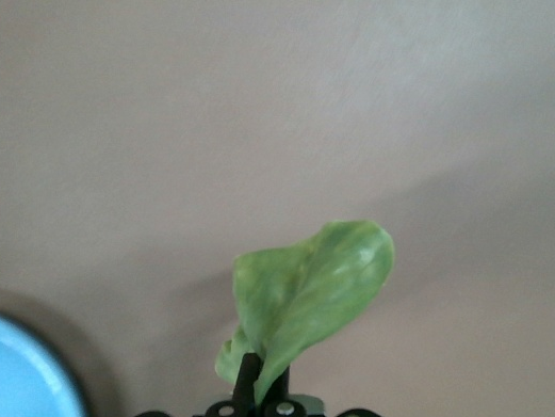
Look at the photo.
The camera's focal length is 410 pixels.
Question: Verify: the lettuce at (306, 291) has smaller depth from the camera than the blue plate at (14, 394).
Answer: Yep.

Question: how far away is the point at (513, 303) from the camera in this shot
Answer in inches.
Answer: The camera is 11.0 inches from the point at (513, 303).

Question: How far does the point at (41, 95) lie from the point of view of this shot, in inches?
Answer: 10.7 inches, roughly.

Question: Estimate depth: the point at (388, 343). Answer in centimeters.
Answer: Looks like 28.4 centimeters.

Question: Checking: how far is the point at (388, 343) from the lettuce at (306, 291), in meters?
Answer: I get 0.169 meters.

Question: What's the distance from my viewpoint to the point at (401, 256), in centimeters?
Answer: 27.8 centimeters or so.

